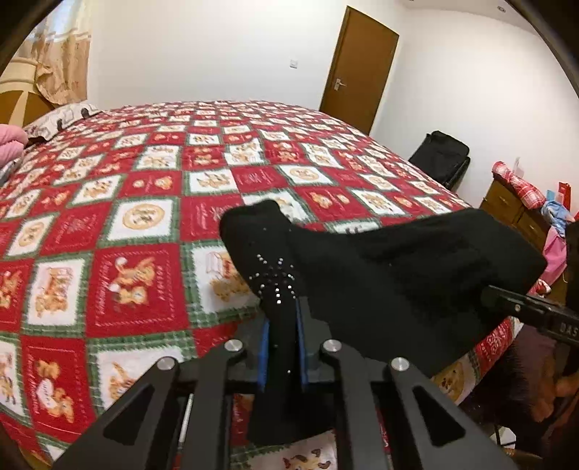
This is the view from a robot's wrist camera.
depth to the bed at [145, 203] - 9.6 inches
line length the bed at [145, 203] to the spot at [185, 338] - 7.5 inches
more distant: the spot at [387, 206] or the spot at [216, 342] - the spot at [387, 206]
